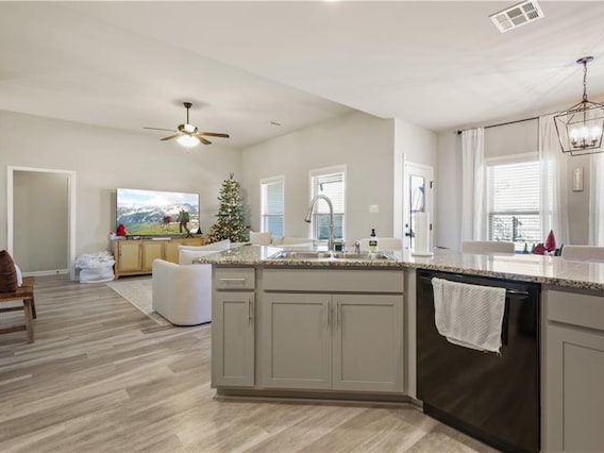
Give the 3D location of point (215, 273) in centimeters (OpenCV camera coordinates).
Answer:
(-54, 30, 207)

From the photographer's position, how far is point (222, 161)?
8.31 meters

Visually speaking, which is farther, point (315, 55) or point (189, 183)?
point (189, 183)

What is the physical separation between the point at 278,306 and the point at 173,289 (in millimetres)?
2039

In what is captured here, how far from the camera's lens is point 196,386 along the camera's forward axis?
230 cm

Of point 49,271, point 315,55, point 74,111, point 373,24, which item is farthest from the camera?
point 49,271

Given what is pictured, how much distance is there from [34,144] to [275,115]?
447 cm

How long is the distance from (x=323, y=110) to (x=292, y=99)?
69cm

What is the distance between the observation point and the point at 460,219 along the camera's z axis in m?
5.50

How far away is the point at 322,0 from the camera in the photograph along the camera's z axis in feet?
7.81

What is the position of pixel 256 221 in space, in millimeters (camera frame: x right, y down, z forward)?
(-1090, -115, 8032)

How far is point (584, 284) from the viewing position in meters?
1.30

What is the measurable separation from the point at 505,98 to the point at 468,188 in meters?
1.51

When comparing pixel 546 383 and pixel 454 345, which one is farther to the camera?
pixel 454 345

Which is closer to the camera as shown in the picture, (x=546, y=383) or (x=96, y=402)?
(x=546, y=383)

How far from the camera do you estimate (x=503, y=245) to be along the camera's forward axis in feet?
9.03

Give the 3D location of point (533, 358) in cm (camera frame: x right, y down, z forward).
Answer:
(103, 59, 144)

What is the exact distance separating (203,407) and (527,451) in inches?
68.1

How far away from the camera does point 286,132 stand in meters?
6.92

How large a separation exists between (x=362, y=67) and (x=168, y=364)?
3304 mm

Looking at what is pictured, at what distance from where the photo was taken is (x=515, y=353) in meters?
1.49

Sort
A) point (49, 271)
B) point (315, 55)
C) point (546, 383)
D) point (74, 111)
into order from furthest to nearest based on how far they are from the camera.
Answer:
point (49, 271) > point (74, 111) > point (315, 55) > point (546, 383)

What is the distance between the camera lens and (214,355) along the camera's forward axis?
2.08m
